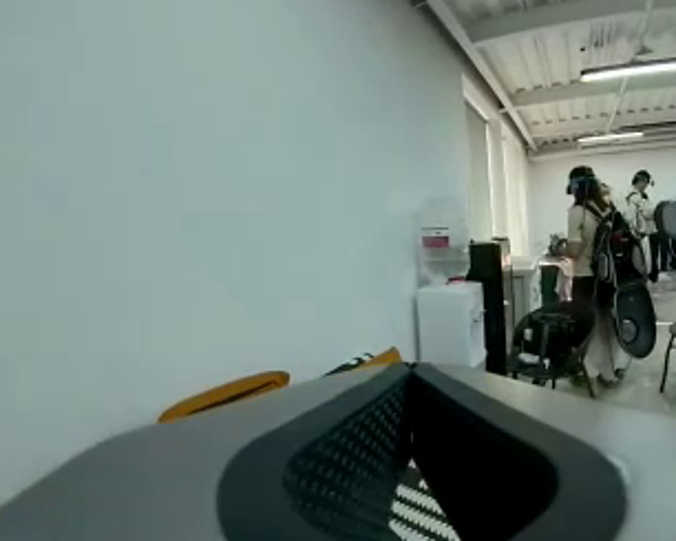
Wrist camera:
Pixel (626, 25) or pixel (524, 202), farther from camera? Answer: Looks like pixel (524, 202).
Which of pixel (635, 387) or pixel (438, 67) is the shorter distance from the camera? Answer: The closer one is pixel (635, 387).
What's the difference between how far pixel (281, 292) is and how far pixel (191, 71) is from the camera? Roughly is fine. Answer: By about 1 foot.
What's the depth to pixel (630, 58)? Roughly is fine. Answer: Approximately 7 feet.
